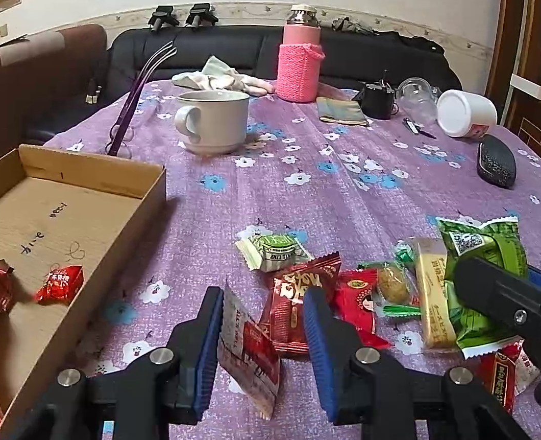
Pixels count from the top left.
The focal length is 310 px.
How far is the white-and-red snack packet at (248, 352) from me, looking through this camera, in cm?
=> 13.0
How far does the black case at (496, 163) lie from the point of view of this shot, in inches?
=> 13.7
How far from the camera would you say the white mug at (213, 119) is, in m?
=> 0.326
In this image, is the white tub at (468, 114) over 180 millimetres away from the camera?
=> yes
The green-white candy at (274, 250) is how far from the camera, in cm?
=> 21.3
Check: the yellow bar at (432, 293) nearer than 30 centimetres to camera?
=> yes
